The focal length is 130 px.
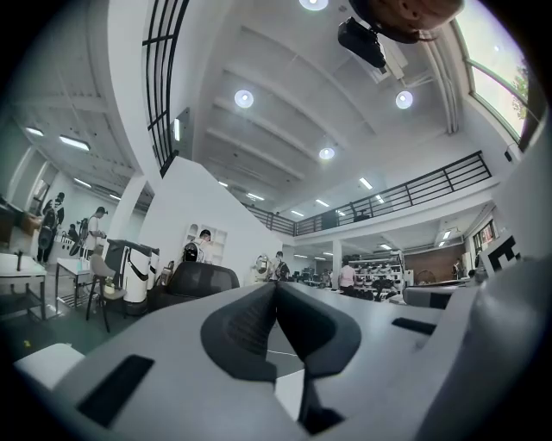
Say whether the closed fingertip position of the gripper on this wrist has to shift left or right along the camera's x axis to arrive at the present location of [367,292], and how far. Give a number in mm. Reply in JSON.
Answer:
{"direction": "right", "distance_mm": 2544}

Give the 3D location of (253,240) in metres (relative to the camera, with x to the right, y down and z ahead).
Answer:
(-0.600, 0.715, 3.705)

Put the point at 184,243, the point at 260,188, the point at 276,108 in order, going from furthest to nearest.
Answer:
the point at 260,188 → the point at 276,108 → the point at 184,243

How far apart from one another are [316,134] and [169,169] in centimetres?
524.9

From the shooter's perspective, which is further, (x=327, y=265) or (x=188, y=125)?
(x=327, y=265)

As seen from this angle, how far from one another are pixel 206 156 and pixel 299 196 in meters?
5.16

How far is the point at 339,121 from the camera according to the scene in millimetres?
3824

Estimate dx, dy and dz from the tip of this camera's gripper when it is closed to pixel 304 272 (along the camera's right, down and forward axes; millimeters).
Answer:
(1373, 2479, 5365)

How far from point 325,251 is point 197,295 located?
6.08m

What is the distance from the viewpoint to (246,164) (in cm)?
608.1

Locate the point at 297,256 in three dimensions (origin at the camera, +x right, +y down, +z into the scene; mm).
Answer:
(1104, 1850, 5792)

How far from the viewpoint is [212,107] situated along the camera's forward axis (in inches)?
149.62

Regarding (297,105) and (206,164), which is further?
(206,164)

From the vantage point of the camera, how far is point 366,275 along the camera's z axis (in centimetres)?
313.3

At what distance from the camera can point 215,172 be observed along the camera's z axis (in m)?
6.37

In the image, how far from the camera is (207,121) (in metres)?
4.16

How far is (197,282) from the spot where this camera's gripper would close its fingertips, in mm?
630

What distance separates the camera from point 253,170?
6341 millimetres

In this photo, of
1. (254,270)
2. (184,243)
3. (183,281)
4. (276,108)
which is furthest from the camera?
(276,108)

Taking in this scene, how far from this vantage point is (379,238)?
152.97 inches

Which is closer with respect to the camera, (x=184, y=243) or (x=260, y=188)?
(x=184, y=243)

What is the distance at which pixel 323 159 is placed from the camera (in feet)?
18.11

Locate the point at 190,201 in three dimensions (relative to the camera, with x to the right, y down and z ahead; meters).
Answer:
(-2.174, -0.367, 3.050)

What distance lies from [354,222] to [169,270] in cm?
524.8

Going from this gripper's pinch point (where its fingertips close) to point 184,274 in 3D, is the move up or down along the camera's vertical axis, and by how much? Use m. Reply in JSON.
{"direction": "down", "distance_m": 0.220}

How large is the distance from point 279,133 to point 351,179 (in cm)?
363.4

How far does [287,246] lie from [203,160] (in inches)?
231.21
